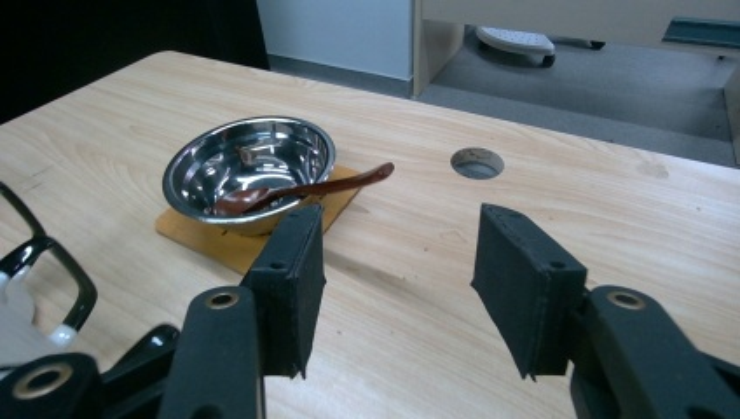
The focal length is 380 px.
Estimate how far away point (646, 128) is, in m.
1.389
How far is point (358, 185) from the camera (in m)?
0.232
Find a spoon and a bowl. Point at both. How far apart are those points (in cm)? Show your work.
Spoon: pixel (250, 199), depth ≈ 32.1 cm
Bowl: pixel (266, 152), depth ≈ 35.0 cm
Gap across the image ≈ 4.5 cm
Depth gap = 35.0 - 32.1 = 2.9 cm
Straight-line distance = sqrt(gap across the image^2 + depth gap^2) = sqrt(4.5^2 + 2.9^2) = 5.4 cm
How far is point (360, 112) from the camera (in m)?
0.440
